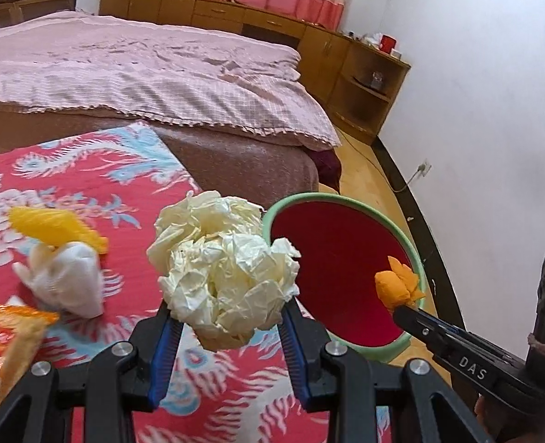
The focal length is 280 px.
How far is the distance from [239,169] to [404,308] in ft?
1.727

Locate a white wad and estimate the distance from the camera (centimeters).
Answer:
(66, 282), 13.9 centimeters

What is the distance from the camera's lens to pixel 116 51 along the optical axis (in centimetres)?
89.9

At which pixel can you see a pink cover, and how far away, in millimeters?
(126, 69), 683 millimeters

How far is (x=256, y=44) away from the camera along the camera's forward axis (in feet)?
5.252

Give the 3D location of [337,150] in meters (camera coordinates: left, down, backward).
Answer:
(-0.480, -0.508, -1.983)

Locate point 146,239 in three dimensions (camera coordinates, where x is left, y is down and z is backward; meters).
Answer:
(0.114, 0.016, -0.239)

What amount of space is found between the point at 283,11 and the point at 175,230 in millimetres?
3269

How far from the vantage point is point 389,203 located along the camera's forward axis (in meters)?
1.679

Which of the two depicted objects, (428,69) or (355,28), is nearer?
(428,69)

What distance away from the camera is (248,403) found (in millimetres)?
166

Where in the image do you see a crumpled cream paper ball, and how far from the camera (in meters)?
(225, 268), 0.094 meters

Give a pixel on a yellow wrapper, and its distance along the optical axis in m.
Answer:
(56, 229), 0.143 m

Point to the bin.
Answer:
[418,282]

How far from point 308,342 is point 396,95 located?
2426 millimetres

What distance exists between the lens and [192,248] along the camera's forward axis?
0.096m

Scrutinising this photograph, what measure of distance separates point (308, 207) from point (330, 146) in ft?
1.117

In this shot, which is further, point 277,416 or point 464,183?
point 464,183

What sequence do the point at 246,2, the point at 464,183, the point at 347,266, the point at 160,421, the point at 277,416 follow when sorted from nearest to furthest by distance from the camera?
the point at 160,421
the point at 277,416
the point at 347,266
the point at 464,183
the point at 246,2

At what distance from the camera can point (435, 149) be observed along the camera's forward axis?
1.452 metres

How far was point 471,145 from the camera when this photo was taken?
45.20 inches

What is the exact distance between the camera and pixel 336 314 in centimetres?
50.1
